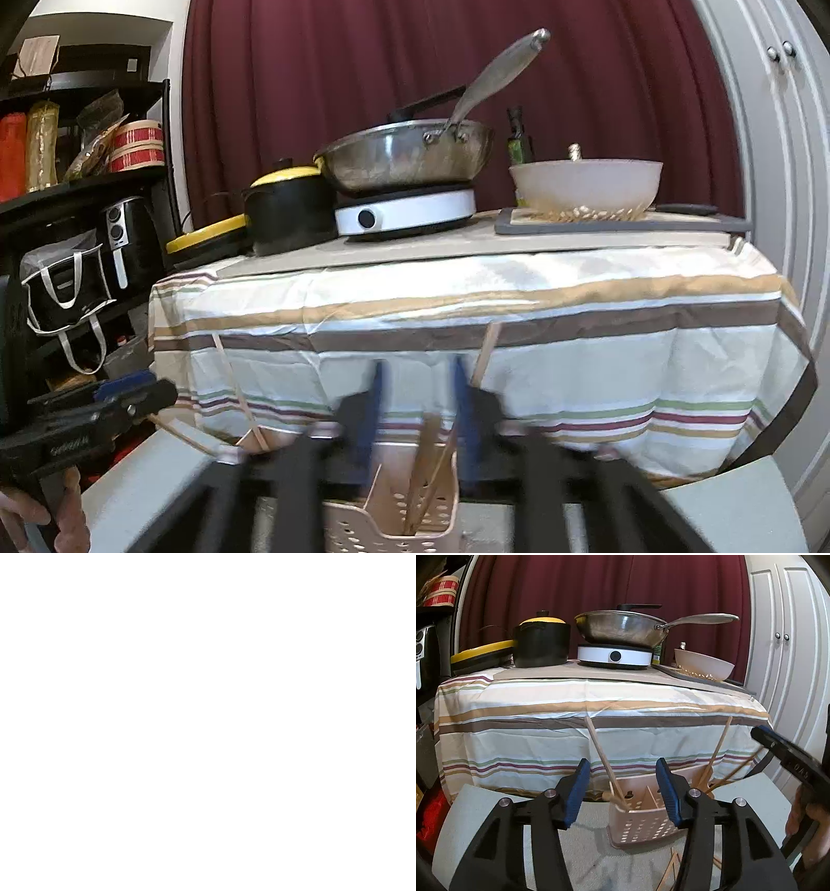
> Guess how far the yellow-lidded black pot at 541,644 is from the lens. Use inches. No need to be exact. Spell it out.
sixteen inches
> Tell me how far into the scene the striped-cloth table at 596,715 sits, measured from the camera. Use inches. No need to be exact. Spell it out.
fourteen inches
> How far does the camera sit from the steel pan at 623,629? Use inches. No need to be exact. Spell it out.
fifteen inches
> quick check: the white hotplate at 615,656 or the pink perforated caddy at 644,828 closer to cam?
the pink perforated caddy
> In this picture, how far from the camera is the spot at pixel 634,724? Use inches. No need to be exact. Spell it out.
fourteen inches
